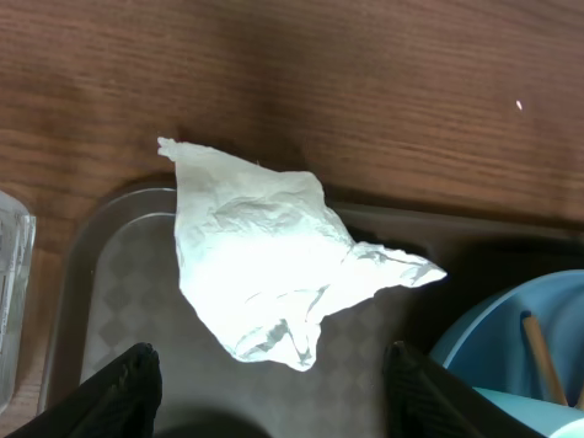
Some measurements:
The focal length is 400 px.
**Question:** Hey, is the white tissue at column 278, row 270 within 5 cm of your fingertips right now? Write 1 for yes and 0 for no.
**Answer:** 0

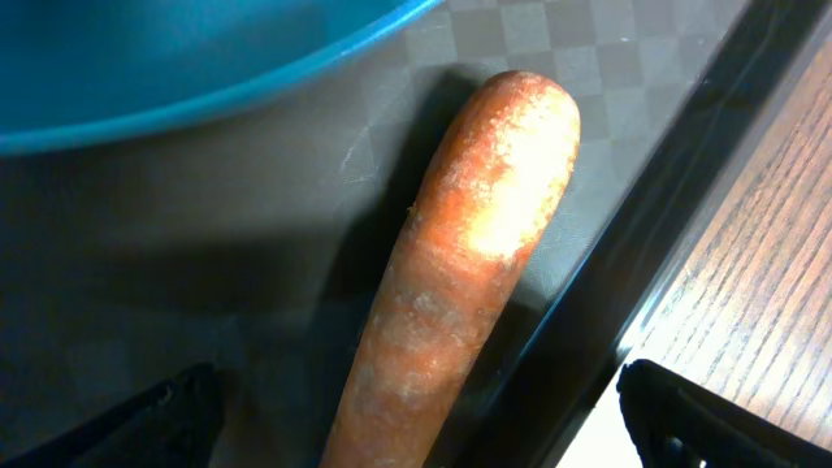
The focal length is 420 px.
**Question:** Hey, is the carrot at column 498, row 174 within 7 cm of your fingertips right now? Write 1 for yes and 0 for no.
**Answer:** 1

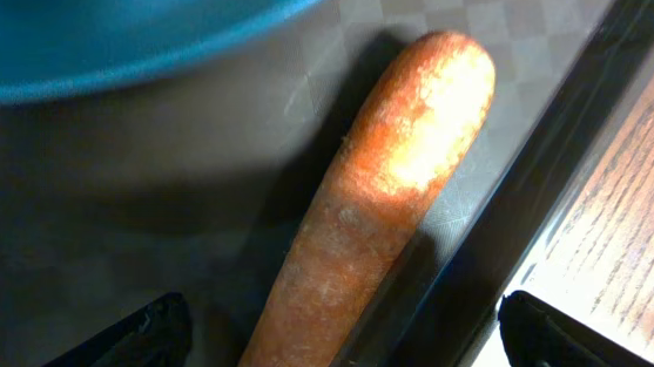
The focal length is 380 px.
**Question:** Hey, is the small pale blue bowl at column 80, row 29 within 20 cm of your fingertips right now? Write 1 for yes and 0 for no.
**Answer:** 1

